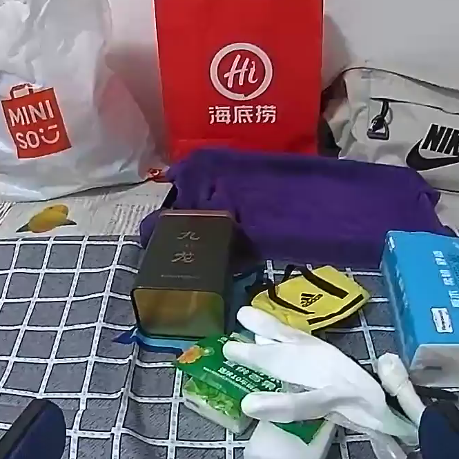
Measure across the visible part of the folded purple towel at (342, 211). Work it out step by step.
True size: about 34.4 cm
Opposite edges: (164, 199), (440, 219)
Apparent size = sqrt((440 - 164)^2 + (219 - 199)^2) = 277 px
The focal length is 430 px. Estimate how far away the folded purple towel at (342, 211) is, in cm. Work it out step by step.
Distance from the camera = focal length * true size / apparent size = 430 * 34.4 / 277 = 53.4 cm
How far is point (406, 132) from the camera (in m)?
0.567
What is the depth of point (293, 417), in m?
0.262
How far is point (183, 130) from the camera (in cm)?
59.7
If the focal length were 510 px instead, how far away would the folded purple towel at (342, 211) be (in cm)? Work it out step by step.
Distance from the camera = focal length * true size / apparent size = 510 * 34.4 / 277 = 63.3 cm
